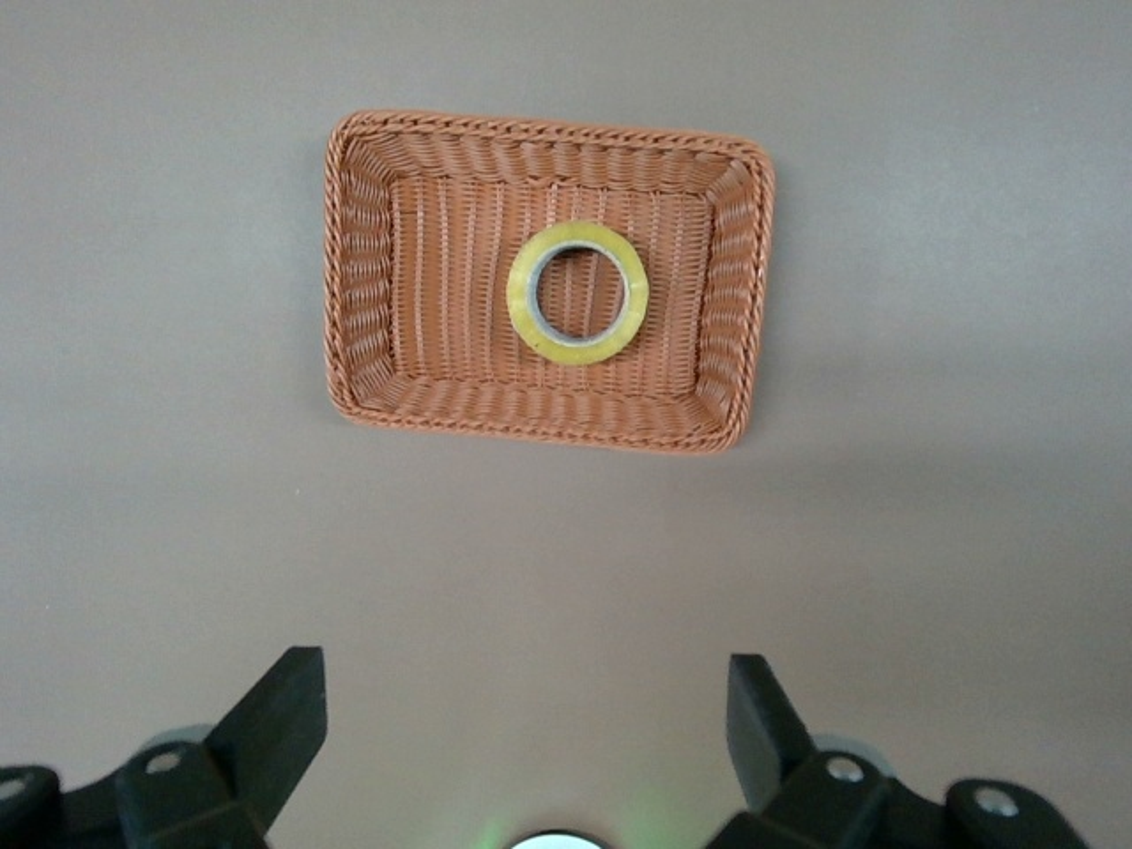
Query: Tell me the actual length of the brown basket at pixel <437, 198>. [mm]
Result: approximately 344 mm
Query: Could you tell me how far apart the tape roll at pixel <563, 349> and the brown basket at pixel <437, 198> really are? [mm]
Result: approximately 172 mm
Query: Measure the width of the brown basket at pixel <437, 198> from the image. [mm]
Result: approximately 244 mm
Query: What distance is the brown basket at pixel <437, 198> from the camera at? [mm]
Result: approximately 583 mm
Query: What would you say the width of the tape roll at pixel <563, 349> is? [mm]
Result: approximately 112 mm
